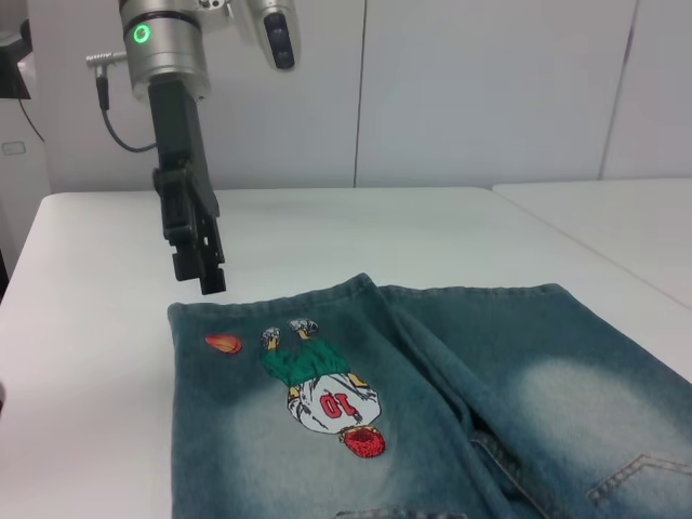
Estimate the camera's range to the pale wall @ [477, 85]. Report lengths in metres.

0.901 m, roughly.

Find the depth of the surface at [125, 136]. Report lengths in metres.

Estimated at 0.813 m.

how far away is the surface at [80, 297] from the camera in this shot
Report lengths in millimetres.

556 mm from the camera.

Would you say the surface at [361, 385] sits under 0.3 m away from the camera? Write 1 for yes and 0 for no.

0

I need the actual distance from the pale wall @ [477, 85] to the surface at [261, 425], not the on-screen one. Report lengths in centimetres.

~63.9 cm

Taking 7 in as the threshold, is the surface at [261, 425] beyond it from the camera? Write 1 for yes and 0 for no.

1

